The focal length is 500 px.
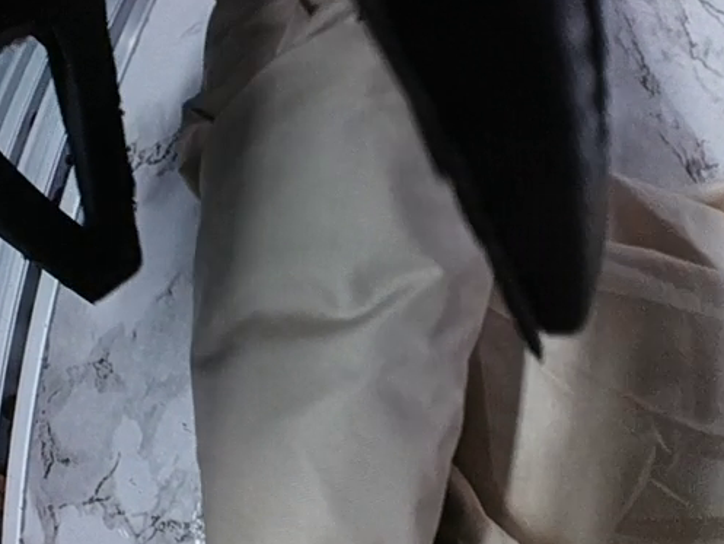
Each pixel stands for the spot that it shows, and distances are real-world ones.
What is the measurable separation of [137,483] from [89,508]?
0.80 inches

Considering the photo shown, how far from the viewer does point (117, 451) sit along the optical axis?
12.4cm

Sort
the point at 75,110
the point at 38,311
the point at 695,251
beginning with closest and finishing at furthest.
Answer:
the point at 75,110 → the point at 695,251 → the point at 38,311

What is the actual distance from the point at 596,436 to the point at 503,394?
0.026 metres

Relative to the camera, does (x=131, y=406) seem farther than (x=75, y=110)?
Yes

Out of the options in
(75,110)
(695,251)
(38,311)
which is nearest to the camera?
(75,110)

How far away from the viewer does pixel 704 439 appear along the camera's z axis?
0.339ft

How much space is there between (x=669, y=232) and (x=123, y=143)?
5.20 inches

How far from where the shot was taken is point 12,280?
14.4 centimetres

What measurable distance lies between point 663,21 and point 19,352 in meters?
0.245

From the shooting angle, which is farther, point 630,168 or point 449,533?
point 630,168

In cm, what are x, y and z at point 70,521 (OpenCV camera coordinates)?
(-8.6, 7.6, 12.0)

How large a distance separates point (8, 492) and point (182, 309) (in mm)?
92

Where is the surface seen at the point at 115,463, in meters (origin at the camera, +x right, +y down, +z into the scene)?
(-0.069, 0.055, 0.124)

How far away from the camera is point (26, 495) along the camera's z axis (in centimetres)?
12.4

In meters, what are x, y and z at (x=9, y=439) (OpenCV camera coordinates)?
(-0.115, 0.056, 0.131)

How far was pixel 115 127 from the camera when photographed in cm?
9.3

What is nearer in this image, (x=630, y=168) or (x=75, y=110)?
(x=75, y=110)

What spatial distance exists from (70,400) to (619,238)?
0.159m

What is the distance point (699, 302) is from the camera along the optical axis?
4.38 inches

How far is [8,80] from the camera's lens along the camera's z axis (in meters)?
0.166

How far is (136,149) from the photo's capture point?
0.146 m

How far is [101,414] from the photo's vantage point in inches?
5.01
